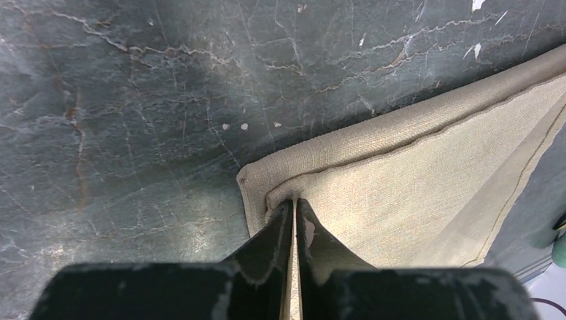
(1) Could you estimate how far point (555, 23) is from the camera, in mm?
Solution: It's about 172 mm away.
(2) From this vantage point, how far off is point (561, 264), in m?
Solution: Estimated at 0.518 m.
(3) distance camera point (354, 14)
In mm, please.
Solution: The camera is 113 mm from point (354, 14).
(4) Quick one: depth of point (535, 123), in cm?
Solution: Somewhere near 20.3 cm.
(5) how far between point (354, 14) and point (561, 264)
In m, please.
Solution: They're about 0.656 m apart.
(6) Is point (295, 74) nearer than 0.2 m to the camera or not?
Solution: Yes.
